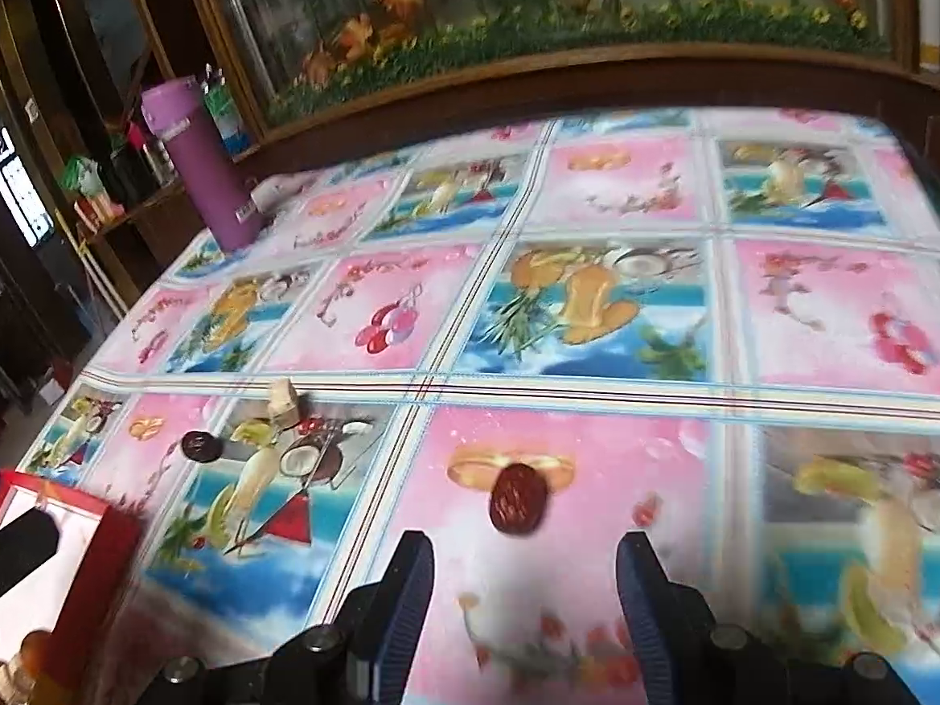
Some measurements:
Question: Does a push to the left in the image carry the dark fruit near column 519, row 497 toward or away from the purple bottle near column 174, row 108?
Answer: toward

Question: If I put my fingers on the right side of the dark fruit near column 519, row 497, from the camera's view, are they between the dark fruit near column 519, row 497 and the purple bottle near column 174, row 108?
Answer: no

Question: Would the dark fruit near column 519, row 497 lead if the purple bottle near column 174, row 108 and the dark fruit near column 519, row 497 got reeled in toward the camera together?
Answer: yes

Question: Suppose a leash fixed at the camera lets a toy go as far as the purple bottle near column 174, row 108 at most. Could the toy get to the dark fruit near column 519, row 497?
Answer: yes

